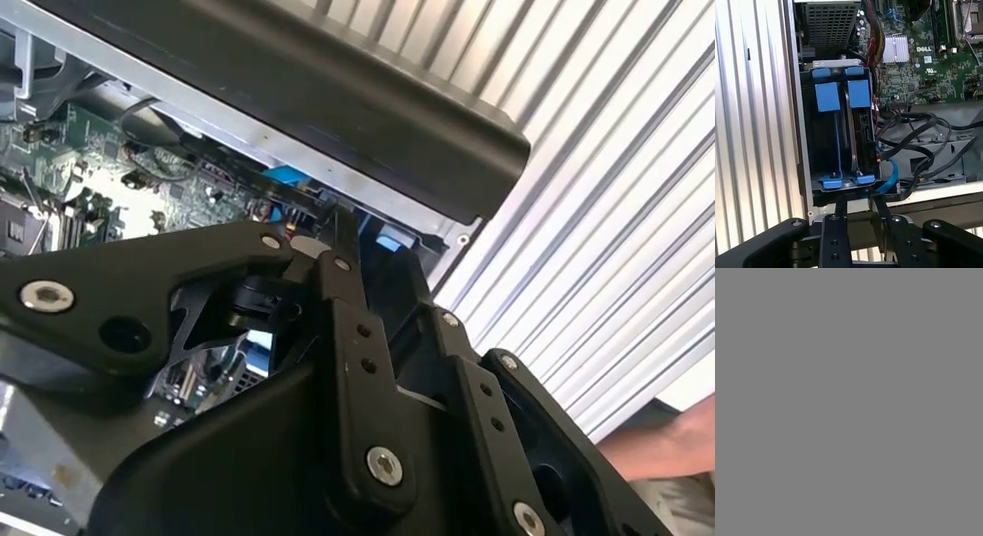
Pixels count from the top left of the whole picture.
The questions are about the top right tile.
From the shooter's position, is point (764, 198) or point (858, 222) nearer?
point (858, 222)

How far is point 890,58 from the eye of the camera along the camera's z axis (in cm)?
35.7

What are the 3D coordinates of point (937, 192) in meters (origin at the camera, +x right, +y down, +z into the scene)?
(0.083, 0.055, 0.210)

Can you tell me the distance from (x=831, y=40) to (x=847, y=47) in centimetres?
6.9

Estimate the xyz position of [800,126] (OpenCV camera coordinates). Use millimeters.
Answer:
(-43, -7, 192)

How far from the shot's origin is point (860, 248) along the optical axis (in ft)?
0.660

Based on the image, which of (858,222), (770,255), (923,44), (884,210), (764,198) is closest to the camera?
(770,255)

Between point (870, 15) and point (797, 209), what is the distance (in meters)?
0.303

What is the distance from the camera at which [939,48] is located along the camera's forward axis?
368mm

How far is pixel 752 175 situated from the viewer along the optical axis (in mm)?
341

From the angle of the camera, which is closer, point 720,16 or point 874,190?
point 874,190

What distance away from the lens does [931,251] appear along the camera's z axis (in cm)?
10.1

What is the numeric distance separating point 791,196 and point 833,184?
178mm

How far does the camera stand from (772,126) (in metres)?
0.352

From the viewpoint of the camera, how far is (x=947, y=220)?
0.210 metres

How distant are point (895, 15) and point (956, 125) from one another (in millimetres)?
215

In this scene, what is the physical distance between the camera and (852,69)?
20.8 cm
